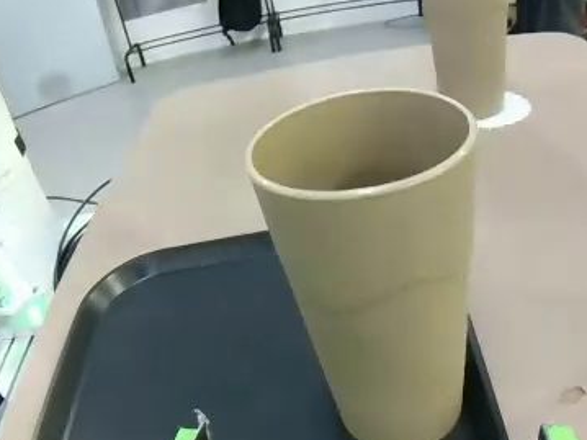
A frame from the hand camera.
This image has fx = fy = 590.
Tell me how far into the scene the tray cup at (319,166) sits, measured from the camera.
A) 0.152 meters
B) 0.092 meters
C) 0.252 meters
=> C
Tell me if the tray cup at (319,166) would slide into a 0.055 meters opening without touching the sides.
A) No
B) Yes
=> A
